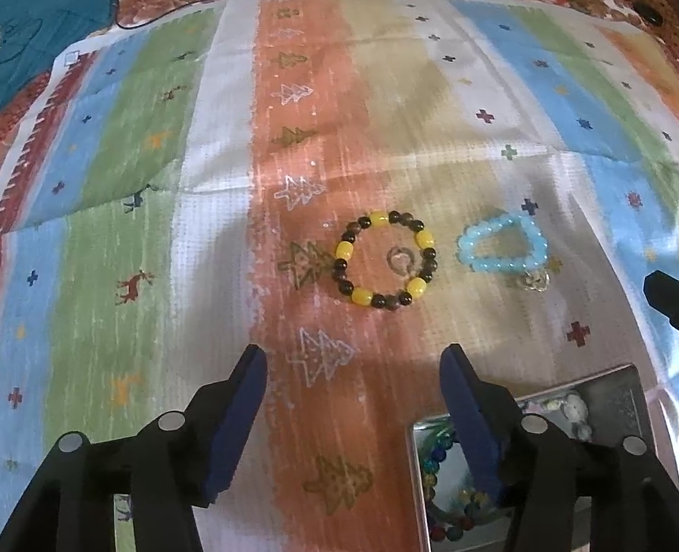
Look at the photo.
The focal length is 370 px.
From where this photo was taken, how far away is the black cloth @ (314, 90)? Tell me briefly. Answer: I don't see a black cloth.
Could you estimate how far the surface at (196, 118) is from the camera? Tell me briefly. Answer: The scene depth at the surface at (196, 118) is 32.9cm.
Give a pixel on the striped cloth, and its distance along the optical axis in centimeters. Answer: (156, 240), 26.6cm
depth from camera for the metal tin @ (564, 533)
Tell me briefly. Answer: The metal tin @ (564, 533) appears at a camera distance of 4.3cm.
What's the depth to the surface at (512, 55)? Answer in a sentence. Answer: In camera coordinates, the surface at (512, 55) has a depth of 38.4cm.
